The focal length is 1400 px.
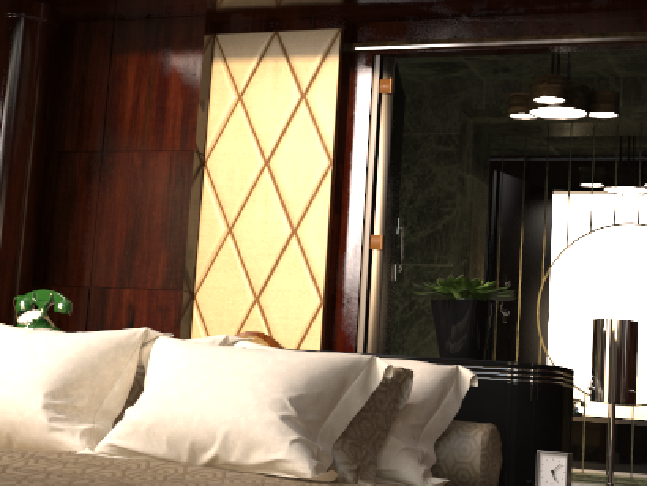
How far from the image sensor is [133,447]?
2.74 meters

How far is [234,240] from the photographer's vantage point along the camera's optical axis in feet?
19.8

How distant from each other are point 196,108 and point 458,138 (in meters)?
1.85

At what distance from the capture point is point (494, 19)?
19.3 ft

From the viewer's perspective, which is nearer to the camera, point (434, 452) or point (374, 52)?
point (434, 452)

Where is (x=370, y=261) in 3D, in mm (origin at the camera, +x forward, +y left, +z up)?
(5976, -194, -75)

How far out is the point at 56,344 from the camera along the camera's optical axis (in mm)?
2934

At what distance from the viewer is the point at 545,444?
129 inches

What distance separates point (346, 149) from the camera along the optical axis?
19.8 feet

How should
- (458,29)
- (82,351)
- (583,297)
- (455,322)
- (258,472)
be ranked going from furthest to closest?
(583,297) > (458,29) > (455,322) > (82,351) > (258,472)

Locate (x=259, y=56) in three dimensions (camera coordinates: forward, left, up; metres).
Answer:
(6.09, 0.28, 0.82)

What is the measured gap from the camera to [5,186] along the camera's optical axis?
593 cm

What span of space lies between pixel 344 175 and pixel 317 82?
0.42 m

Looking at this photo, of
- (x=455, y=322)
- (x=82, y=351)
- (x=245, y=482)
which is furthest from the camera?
(x=455, y=322)

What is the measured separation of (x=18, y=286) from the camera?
5937 millimetres

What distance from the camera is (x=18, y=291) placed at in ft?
19.5

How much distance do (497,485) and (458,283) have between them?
48 centimetres

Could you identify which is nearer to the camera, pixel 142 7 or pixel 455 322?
pixel 455 322

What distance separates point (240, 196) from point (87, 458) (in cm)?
355

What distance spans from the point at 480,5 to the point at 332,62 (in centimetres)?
68

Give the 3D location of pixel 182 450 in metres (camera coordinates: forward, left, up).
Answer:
(2.71, 0.27, -0.40)

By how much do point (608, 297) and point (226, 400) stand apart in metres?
4.95

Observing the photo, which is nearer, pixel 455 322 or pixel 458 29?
pixel 455 322
